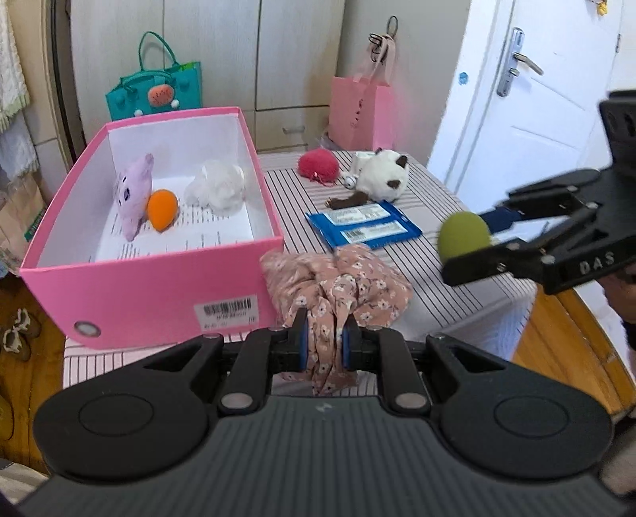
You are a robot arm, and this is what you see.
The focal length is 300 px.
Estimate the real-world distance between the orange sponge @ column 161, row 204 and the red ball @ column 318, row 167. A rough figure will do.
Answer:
9 inches
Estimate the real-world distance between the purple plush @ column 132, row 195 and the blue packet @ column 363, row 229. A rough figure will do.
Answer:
11 inches
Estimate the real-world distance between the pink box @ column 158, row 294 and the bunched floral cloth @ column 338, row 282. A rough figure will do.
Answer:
5 inches
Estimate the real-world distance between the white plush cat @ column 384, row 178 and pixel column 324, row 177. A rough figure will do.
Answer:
4 inches
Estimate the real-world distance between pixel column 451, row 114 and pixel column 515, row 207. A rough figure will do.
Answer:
24 inches
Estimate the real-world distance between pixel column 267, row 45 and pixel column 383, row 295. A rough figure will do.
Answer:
44 inches
